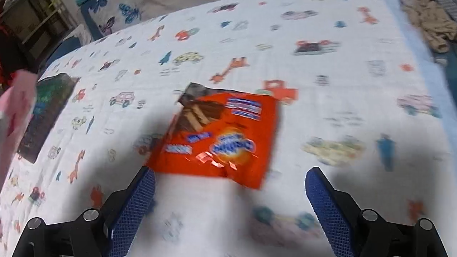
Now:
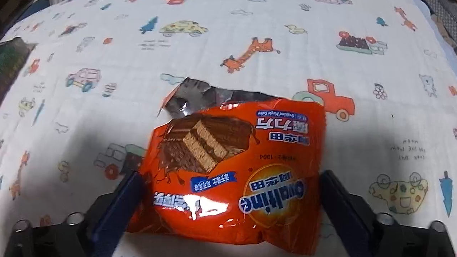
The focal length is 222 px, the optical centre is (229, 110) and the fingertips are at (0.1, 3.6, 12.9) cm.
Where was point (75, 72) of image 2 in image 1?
[116, 95]
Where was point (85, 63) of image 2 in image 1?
[122, 88]
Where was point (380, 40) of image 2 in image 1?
[334, 41]
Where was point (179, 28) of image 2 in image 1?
[185, 58]
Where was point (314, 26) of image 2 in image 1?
[279, 41]
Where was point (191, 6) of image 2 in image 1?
[194, 40]
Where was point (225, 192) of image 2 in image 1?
[205, 143]
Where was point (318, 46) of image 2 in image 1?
[278, 56]
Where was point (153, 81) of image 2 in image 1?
[169, 95]
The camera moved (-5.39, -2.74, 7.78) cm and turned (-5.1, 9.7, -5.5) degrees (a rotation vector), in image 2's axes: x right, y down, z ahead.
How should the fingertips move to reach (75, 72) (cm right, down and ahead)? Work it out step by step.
Match in image 1: (116, 95)
Lens distortion: too large to triangulate
Depth ≈ 19.0 cm
Right of the camera ≈ -16.4 cm
Down from the camera ≈ -4.0 cm
From the fingertips = (right, down, depth) − fingertips = (-16.4, -4.0, 19.0) − (0.1, 3.6, 12.9) = (-16.5, -7.6, 6.1) cm
Is that point where the fingertips would close? no
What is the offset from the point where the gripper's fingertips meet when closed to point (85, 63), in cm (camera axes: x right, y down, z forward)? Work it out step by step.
Match in image 1: (122, 88)
Lens distortion: too large to triangulate
Depth ≈ 19.5 cm
Right of the camera ≈ -15.3 cm
Down from the camera ≈ -5.0 cm
From the fingertips = (right, down, depth) − fingertips = (-15.3, -5.0, 19.5) − (0.1, 3.6, 12.9) = (-15.4, -8.6, 6.6) cm
Is that point where the fingertips would close? no
